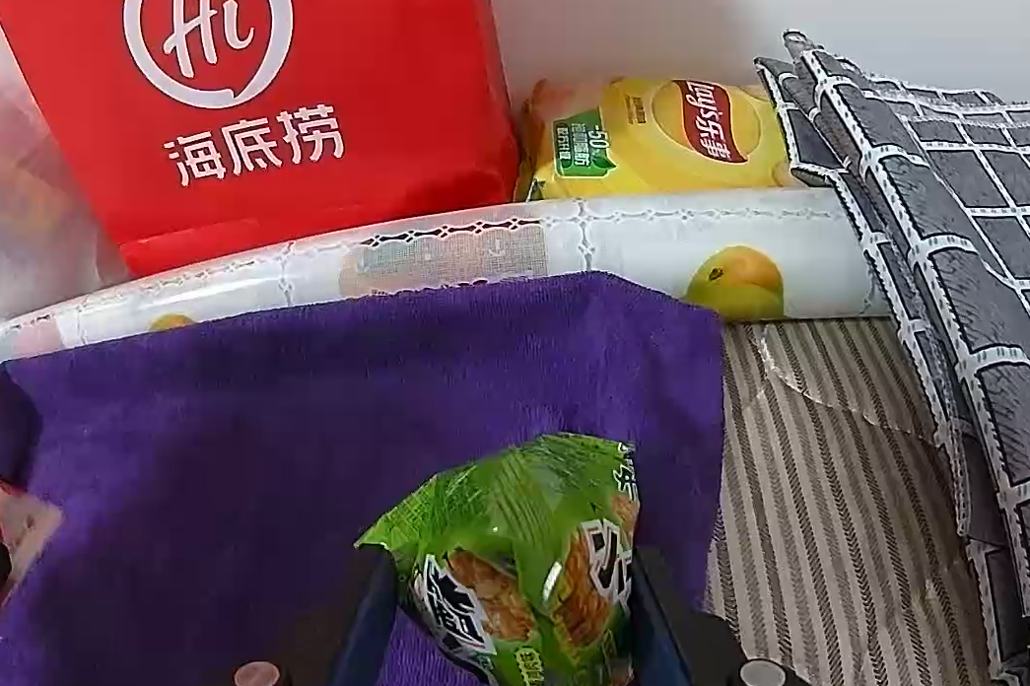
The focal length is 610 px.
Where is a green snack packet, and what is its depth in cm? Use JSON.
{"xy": [527, 571], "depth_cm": 9.7}
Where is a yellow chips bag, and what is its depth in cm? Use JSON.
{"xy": [655, 137], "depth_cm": 27.6}
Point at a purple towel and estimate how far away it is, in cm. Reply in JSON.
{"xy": [281, 433], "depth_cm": 23.4}
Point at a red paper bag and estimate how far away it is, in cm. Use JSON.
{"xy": [251, 19], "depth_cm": 19.0}
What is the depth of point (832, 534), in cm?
18.4
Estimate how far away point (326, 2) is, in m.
0.186
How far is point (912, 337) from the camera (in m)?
0.190
